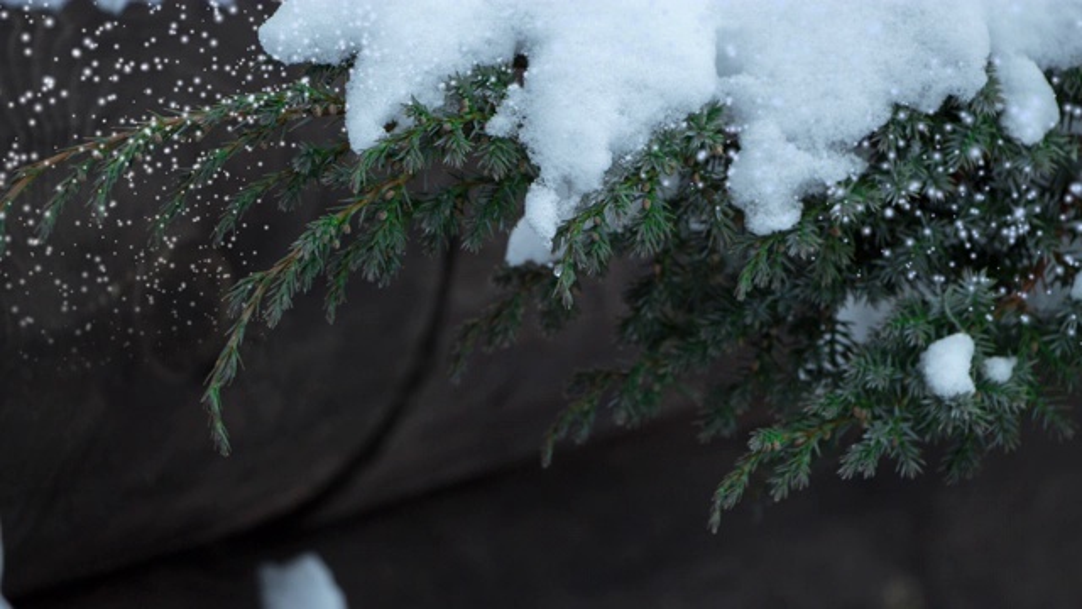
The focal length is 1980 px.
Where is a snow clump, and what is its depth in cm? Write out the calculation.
Position in the image: (949, 366)
Edges: (945, 396), (954, 334)
Size in pixels = √((954 - 945)² + (396 - 334)²) = 63 px
True size ≈ 2.5 cm
Depth = focal length × true size / size in pixels = 1980 × 2.5 / 63 = 78.6 cm
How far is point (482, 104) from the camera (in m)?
0.771
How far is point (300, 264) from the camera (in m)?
0.783
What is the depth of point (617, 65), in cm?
76.4
